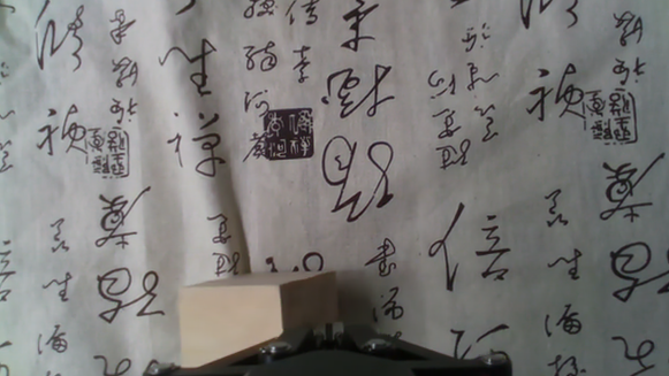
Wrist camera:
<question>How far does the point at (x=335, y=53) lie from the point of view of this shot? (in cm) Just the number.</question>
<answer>32.2</answer>
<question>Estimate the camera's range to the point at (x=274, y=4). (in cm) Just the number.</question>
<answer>32.8</answer>
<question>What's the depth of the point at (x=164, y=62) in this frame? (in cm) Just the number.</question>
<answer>33.1</answer>
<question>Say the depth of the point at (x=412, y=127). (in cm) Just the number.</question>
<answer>31.4</answer>
